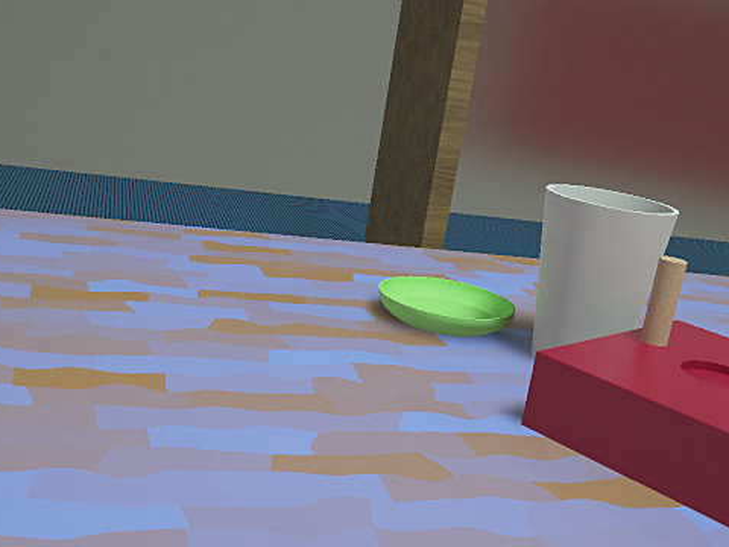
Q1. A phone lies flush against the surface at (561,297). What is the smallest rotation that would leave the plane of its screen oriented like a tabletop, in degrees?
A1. About 83 deg.

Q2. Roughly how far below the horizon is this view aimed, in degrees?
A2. About 15 deg.

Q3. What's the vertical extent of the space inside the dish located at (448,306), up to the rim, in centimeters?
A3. About 1.3cm.

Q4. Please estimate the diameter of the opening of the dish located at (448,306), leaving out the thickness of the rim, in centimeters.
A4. About 8.9cm.

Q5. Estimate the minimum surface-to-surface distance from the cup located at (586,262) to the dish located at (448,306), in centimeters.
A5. About 1.8cm.

